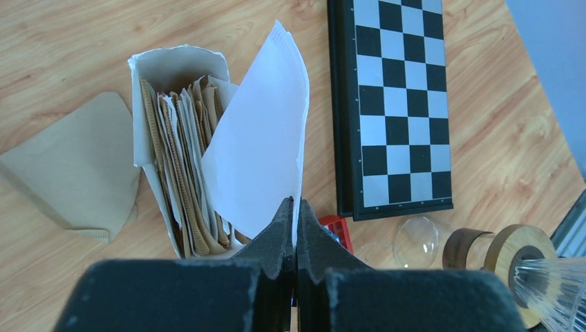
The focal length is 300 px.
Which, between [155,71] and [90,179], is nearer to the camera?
[155,71]

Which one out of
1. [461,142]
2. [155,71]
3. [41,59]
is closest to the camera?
[155,71]

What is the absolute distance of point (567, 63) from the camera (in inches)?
21.41

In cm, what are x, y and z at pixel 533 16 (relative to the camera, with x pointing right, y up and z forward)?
(42.1, 27.3, 52.8)

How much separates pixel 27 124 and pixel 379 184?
13.91 inches

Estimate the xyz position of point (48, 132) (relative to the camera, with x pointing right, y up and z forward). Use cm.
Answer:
(-22.4, 3.3, 26.4)

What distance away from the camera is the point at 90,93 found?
278 mm

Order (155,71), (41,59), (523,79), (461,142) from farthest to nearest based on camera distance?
(523,79) > (461,142) > (41,59) > (155,71)

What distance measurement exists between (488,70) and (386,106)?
0.261m

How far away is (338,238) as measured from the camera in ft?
1.135

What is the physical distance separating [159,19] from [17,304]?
0.291m

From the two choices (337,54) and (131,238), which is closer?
(131,238)

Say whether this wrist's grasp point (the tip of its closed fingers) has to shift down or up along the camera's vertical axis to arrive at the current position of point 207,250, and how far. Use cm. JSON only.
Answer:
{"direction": "down", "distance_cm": 3.7}

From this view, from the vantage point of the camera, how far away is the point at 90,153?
0.904 feet

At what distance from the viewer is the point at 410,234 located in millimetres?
419

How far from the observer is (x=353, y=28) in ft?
1.145

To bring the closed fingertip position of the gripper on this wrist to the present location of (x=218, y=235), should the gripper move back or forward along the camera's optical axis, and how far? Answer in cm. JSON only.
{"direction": "forward", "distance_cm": 5.5}

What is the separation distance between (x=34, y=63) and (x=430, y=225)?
0.493 m

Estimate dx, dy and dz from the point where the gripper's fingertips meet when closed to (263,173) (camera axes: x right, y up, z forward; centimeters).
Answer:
(-1.7, 1.5, 0.8)

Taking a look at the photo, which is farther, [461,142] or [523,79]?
[523,79]

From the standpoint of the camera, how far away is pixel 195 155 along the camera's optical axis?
20.2cm

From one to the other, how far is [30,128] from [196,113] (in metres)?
0.176

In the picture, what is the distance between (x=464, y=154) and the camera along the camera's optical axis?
0.467 m

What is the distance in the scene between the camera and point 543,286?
0.256m

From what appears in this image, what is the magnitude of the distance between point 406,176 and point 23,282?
0.401 m

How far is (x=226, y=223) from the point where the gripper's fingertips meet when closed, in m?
0.073

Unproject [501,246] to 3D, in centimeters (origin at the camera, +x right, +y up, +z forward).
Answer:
(19.1, -7.3, 27.8)
